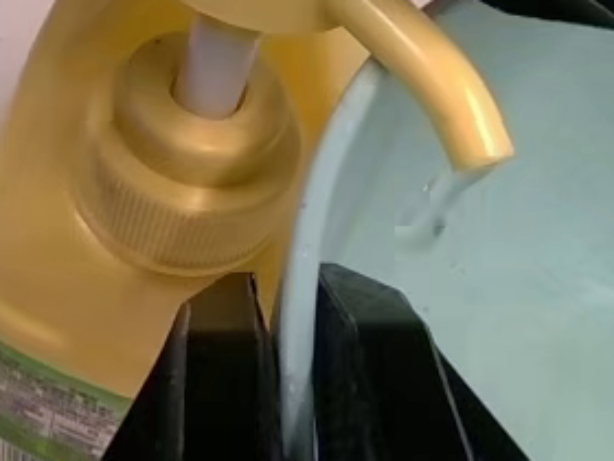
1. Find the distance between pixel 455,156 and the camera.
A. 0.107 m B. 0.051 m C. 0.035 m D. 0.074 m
D.
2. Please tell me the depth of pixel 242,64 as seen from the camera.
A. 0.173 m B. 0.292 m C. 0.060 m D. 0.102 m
D.
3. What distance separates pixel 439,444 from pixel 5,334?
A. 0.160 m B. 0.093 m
B.
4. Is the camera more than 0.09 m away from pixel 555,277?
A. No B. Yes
B.
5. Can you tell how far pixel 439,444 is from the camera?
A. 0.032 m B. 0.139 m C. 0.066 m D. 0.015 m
C.
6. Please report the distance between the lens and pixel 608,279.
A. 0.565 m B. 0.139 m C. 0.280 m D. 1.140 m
B.
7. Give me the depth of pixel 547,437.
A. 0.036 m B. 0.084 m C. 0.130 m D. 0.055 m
C.
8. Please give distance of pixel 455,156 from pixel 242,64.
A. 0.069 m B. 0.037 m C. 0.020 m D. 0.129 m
B.
